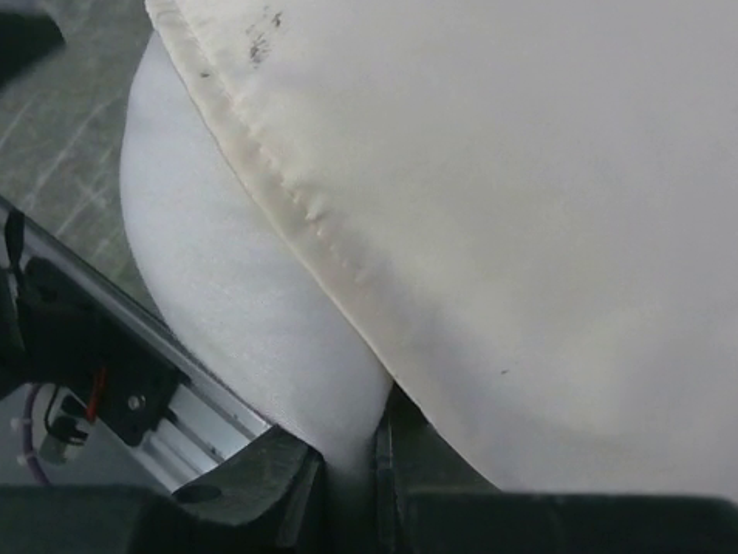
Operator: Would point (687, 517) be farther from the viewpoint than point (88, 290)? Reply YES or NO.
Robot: NO
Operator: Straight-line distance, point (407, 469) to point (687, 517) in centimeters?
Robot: 5.4
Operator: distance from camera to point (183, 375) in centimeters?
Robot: 45.1
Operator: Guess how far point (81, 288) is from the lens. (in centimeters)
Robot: 50.5
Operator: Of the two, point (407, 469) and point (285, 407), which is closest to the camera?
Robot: point (407, 469)
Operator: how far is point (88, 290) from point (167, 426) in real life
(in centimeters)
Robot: 13.8
